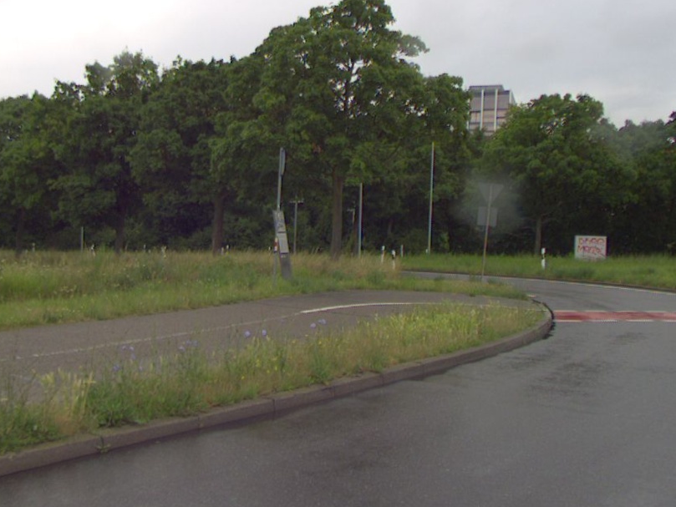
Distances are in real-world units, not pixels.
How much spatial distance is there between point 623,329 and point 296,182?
2101 cm

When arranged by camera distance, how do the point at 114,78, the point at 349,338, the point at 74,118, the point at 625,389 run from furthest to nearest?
the point at 114,78
the point at 74,118
the point at 349,338
the point at 625,389

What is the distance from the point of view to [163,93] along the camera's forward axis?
136ft

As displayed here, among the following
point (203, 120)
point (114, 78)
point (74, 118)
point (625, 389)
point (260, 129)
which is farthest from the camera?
point (114, 78)

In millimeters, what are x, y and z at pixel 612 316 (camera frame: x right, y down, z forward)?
(5447, 1244, 18308)

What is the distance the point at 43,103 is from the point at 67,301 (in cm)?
3995

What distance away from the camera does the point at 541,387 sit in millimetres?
8938

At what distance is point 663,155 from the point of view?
6719cm

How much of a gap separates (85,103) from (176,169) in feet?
28.6

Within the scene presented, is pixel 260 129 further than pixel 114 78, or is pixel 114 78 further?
pixel 114 78

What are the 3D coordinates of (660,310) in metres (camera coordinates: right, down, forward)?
(7.14, 1.23, 20.64)

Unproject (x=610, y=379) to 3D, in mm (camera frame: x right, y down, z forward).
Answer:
(2808, 1286, 9536)

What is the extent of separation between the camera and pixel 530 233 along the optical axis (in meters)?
78.1

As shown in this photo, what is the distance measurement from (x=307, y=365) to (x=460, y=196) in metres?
75.0

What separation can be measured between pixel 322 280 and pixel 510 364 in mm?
12020

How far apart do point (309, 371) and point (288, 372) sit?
0.30 m

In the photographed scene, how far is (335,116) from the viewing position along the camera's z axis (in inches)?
1221

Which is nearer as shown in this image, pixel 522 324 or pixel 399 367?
pixel 399 367

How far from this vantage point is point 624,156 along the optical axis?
6563cm

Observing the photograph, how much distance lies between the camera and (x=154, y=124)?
40031 millimetres

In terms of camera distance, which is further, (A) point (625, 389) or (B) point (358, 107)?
(B) point (358, 107)

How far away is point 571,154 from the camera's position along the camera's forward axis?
64250 mm

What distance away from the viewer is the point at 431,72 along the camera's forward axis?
29759 millimetres
